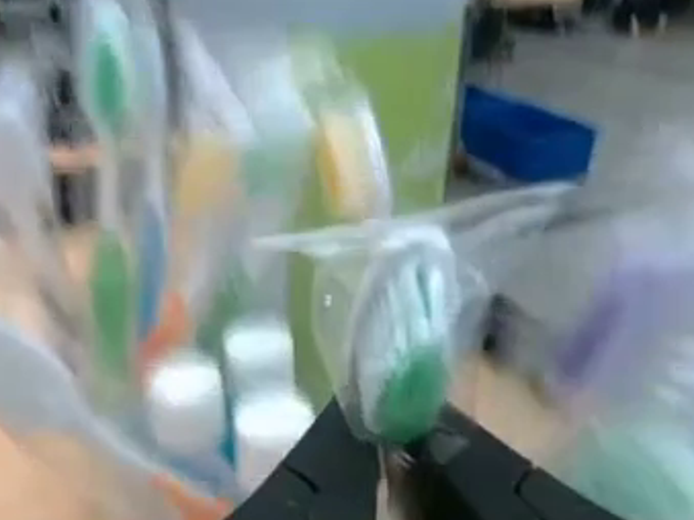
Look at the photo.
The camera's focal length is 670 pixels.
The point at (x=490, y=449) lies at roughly 7.9cm from the camera.
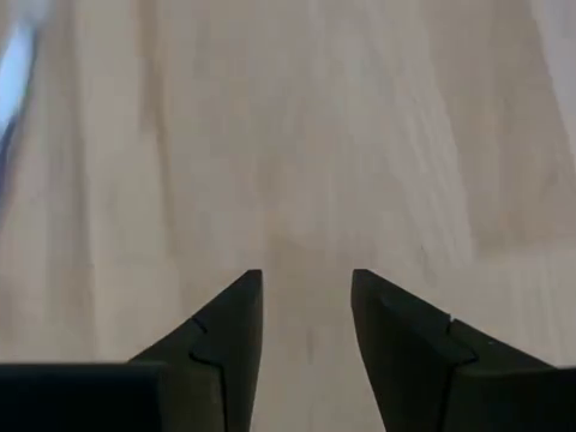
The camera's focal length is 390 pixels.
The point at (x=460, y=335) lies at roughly 6.9cm from the camera.
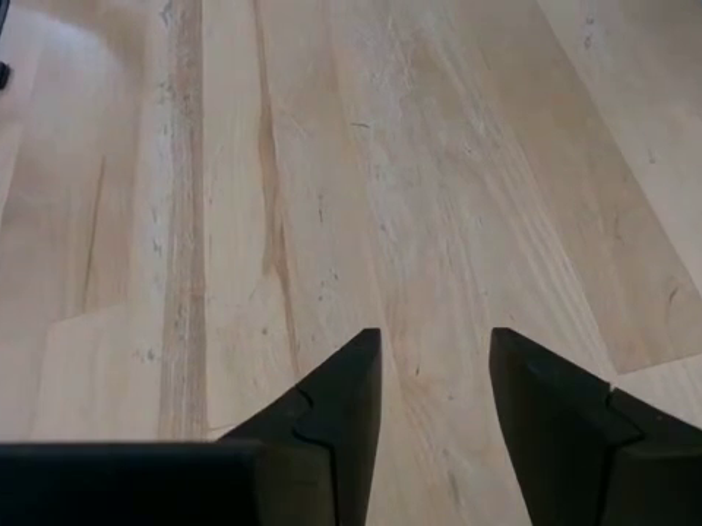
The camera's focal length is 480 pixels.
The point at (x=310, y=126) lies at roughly 29.9cm from the camera.
